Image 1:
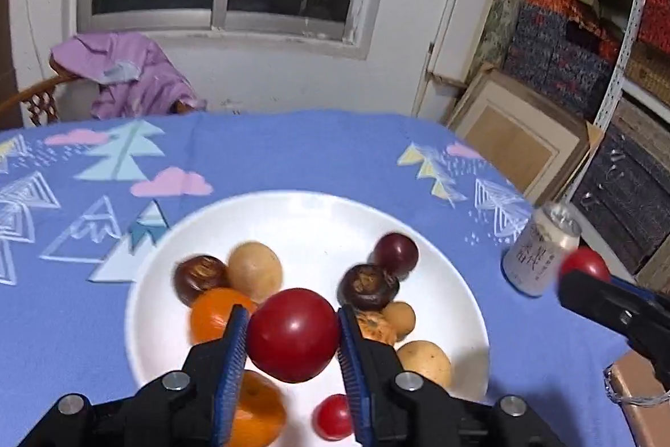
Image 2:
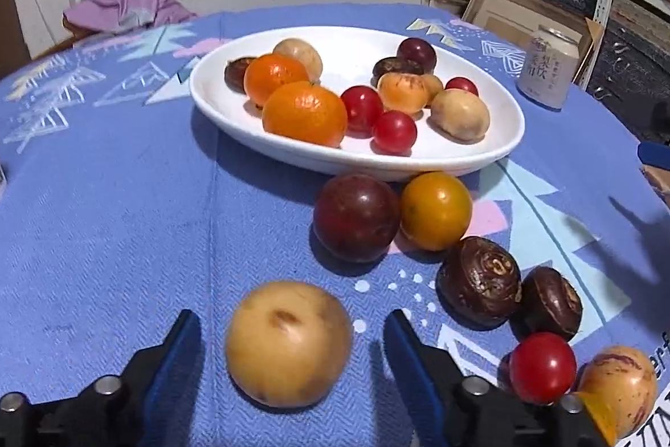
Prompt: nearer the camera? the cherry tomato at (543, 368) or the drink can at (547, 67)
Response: The cherry tomato

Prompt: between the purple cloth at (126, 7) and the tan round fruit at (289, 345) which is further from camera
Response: The purple cloth

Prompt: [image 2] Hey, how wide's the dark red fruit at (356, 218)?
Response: 39 mm

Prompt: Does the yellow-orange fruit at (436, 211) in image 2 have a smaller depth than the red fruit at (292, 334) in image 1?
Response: No

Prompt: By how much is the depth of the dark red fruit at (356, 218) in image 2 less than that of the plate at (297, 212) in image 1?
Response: 175 mm

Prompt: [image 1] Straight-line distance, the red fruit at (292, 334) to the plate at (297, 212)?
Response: 218 mm

